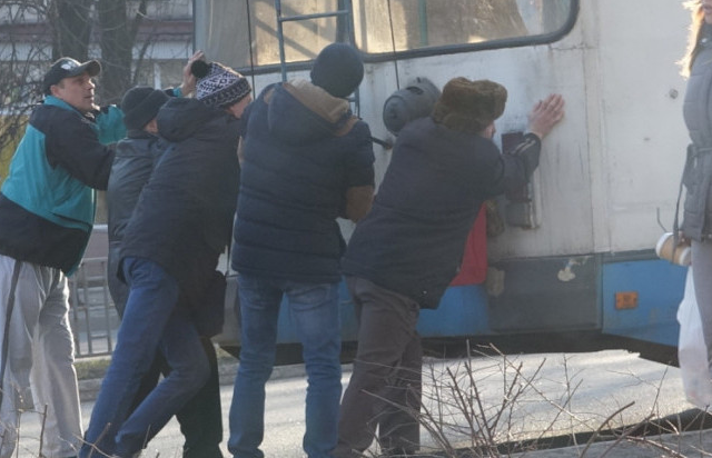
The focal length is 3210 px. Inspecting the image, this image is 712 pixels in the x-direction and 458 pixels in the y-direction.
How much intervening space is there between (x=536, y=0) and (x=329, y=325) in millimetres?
2322

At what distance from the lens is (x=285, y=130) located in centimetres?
1307

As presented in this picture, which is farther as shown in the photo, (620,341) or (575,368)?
(575,368)

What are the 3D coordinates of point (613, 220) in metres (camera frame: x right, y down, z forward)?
(1.18, -0.04, 14.76)

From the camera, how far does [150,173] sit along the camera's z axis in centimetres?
1446

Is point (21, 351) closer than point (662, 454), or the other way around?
point (662, 454)

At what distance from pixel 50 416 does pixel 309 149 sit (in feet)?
7.61

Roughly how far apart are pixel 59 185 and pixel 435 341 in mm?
2077

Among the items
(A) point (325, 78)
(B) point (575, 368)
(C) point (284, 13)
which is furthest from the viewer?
(B) point (575, 368)

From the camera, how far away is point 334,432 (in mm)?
13225

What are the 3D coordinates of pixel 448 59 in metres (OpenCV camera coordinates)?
(0.43, -0.79, 15.03)

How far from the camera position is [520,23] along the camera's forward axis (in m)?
14.9

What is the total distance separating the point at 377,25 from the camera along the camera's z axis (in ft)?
50.0

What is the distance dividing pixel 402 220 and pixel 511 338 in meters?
2.05

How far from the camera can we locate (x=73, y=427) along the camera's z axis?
48.3 feet

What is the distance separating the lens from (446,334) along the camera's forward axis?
49.8 ft

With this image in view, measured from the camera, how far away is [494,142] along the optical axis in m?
14.2

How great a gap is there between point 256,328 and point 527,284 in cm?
176

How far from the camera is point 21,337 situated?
14.3 metres

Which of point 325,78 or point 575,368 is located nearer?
point 325,78

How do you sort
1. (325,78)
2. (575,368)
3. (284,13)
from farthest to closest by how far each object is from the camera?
(575,368) → (284,13) → (325,78)

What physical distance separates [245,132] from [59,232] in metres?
1.32

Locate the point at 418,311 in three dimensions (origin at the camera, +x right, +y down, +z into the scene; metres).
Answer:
(0.27, 0.36, 13.80)
